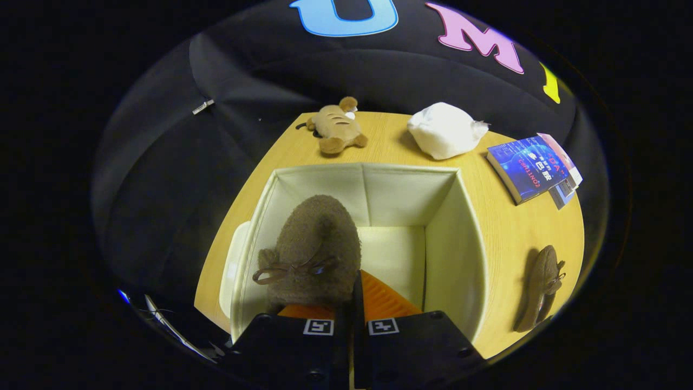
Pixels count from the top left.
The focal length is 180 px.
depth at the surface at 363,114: 20.8 inches.
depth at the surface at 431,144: 13.0 inches.
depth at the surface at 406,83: 16.7 inches.
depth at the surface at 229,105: 20.2 inches.
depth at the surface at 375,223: 10.6 inches.
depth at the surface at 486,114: 16.3 inches.
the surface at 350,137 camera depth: 15.4 inches.
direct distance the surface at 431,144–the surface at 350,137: 7.3 inches.
